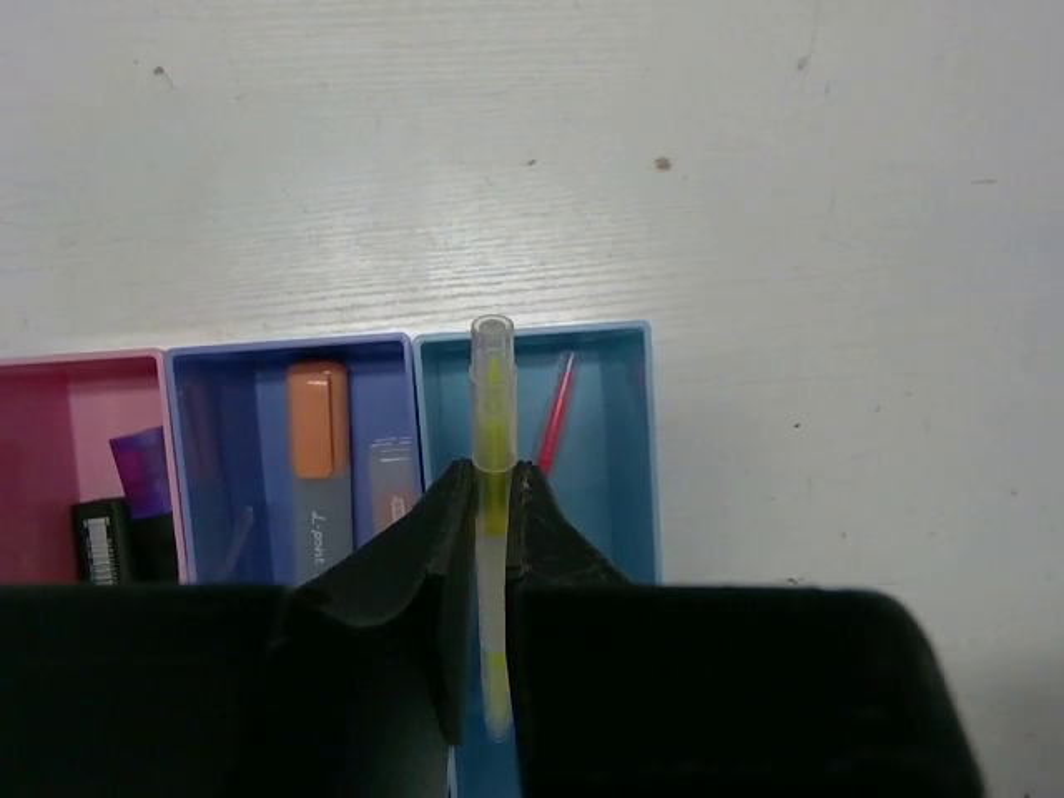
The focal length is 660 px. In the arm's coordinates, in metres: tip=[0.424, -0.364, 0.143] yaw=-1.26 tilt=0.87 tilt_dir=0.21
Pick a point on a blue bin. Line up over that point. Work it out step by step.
Blue bin: at (592, 491)
Spot straight below the gripper: (496, 478)
Error right in the image ≈ 0.016 m
Error up in the image ≈ 0.001 m
Image right, in the arm's axes = (cos(yaw), sin(yaw)) = (cos(-1.26), sin(-1.26)) = (0.306, -0.952)
Image up, in the arm's axes = (-sin(yaw), cos(yaw)) = (0.952, 0.306)
Move = error right × image right + error up × image up = 0.016 × (0.306, -0.952) + 0.001 × (0.952, 0.306) = (0.006, -0.015) m
Goal = tip + move = (0.424, -0.364) + (0.006, -0.015) = (0.430, -0.379) m
Distance to move = √(0.006² + (-0.015)²) = 0.016 m
Lined up before moving (within 0.02 m)? 0.016 < 0.02, so yes
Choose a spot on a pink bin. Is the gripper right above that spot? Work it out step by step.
Pink bin: at (68, 403)
Spot straight below the gripper: (496, 478)
Error right in the image ≈ -0.163 m
Error up in the image ≈ 0.016 m
Image right, in the arm's axes = (cos(yaw), sin(yaw)) = (cos(-1.26), sin(-1.26)) = (0.306, -0.952)
Image up, in the arm's axes = (-sin(yaw), cos(yaw)) = (0.952, 0.306)
Move = error right × image right + error up × image up = -0.163 × (0.306, -0.952) + 0.016 × (0.952, 0.306) = (-0.035, 0.160) m
Goal = tip + move = (0.424, -0.364) + (-0.035, 0.160) = (0.389, -0.204) m
Distance to move = √((-0.035)² + 0.160²) = 0.164 m
Lined up (within 0.02 m)? 0.164 ≥ 0.02, so no
